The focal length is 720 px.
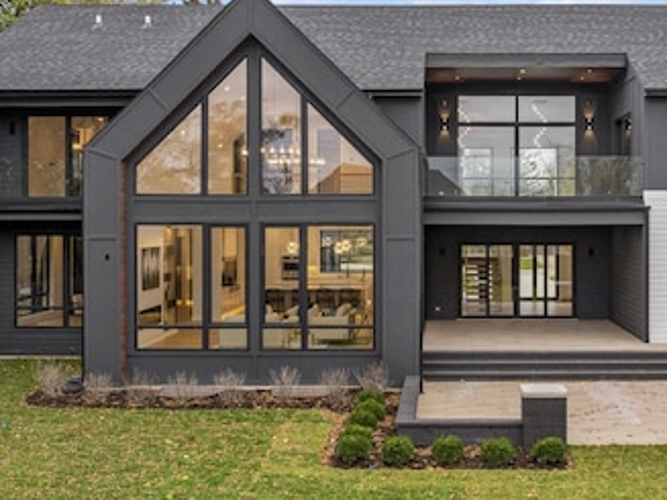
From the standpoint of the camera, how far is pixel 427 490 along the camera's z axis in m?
8.17

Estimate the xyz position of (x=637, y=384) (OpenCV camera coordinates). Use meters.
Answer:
(5.69, 2.53, 12.96)

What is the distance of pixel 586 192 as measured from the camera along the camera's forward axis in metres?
15.1

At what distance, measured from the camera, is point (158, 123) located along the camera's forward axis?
13771 mm

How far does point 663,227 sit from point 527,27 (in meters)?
6.84

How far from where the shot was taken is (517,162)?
50.1ft

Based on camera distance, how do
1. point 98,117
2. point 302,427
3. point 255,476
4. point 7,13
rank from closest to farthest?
point 255,476 < point 302,427 < point 98,117 < point 7,13

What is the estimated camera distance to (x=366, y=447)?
9.24 m

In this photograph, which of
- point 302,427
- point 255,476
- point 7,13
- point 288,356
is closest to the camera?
point 255,476

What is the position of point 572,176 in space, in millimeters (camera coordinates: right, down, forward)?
(5203, -1600, 15142)

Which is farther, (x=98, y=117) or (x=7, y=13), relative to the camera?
(x=7, y=13)

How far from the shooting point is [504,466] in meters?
8.93

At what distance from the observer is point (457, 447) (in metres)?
9.07

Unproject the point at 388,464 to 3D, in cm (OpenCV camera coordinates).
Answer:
(72, 269, 918)

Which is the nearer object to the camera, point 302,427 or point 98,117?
point 302,427

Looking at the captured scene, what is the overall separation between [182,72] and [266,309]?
15.1 ft

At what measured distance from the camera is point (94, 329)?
45.9 ft

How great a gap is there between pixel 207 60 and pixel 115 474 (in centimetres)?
749

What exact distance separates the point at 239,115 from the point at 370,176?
268cm

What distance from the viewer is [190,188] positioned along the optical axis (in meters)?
14.0

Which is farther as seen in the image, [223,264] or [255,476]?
[223,264]

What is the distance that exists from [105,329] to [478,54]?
9657 millimetres

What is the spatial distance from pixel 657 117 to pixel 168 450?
455 inches
